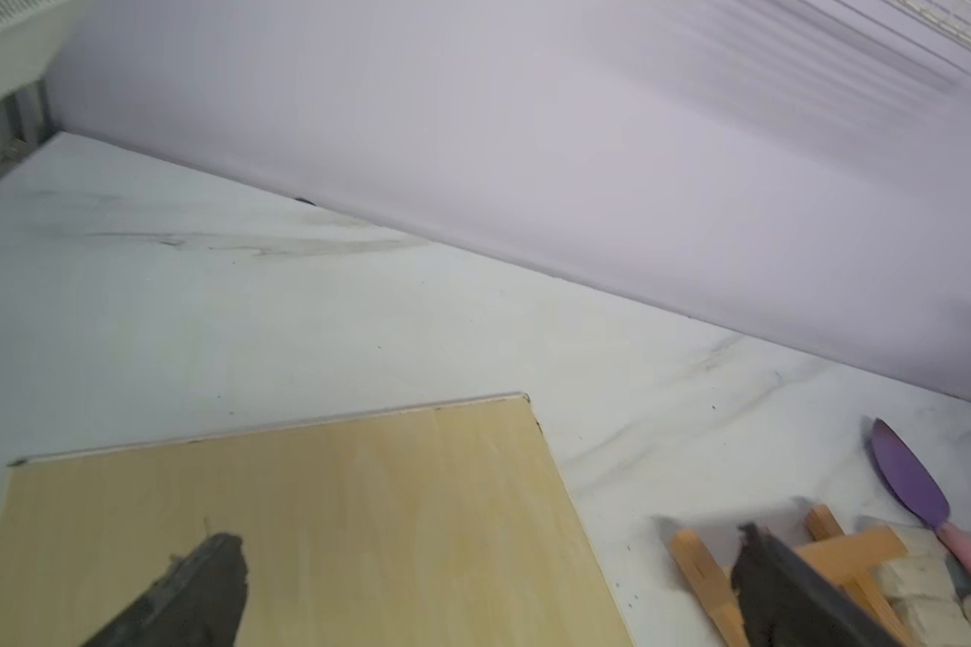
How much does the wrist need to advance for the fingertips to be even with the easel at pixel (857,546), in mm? 181mm
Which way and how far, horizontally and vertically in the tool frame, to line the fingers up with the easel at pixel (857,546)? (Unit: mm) right 262mm, down 240mm
